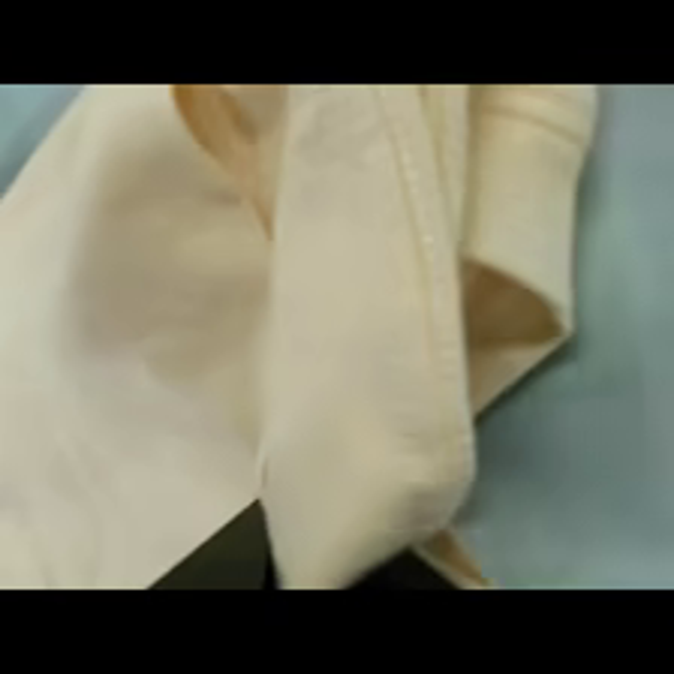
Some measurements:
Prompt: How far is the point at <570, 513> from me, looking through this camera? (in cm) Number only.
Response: 14.2

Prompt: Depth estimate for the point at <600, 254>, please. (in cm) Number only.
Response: 12.1

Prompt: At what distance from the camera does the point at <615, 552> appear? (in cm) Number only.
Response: 13.9

